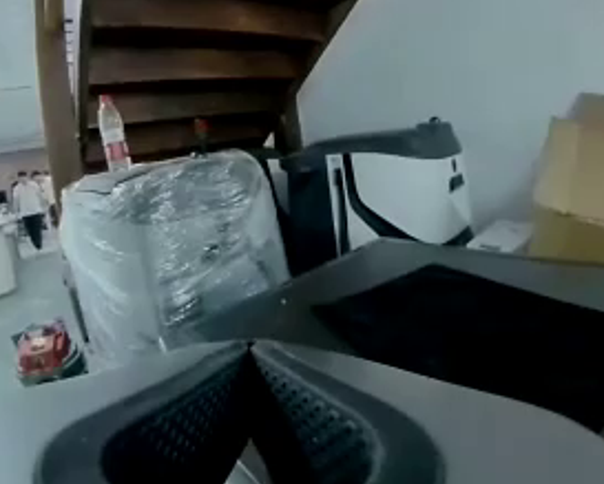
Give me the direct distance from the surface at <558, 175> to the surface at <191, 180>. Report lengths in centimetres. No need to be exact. 84 cm
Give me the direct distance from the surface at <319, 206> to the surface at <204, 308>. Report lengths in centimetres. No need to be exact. 64 cm
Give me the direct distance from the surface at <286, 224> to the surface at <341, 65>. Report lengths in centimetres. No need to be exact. 86 cm
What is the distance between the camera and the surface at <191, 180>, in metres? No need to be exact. 0.73 m
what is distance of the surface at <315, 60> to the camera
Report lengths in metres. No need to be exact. 1.60 m
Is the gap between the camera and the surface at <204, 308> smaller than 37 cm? no
